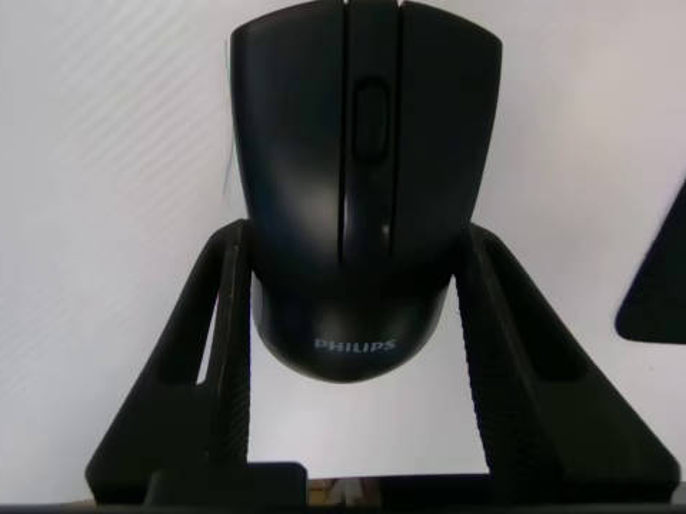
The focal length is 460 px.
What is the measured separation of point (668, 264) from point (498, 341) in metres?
0.205

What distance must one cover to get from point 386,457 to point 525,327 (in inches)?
8.72

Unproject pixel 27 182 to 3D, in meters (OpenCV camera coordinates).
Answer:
(-0.133, -0.032, 0.185)

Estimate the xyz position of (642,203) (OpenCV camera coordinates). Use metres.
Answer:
(0.142, -0.025, 0.226)

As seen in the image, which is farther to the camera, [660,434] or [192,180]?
[660,434]

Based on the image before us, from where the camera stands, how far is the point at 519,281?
101mm

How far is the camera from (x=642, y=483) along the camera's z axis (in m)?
0.067

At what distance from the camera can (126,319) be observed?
0.725ft

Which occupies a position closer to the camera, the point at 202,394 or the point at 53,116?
the point at 202,394

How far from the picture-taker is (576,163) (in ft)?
0.699

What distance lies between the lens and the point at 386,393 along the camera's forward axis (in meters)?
0.263

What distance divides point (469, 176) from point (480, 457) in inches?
9.73

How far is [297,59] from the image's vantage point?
9.3cm

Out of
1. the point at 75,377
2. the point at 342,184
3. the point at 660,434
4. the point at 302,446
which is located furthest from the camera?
the point at 660,434

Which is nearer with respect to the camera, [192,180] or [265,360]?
[192,180]

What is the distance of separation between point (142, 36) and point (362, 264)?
0.434 feet

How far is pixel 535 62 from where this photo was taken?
190 mm

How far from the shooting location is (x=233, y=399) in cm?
8.1

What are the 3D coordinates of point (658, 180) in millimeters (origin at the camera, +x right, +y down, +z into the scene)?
(146, -35, 222)

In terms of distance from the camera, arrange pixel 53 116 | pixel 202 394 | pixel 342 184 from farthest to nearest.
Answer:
pixel 53 116 → pixel 342 184 → pixel 202 394

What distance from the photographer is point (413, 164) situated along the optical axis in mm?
99

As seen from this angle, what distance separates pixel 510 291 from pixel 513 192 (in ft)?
0.419
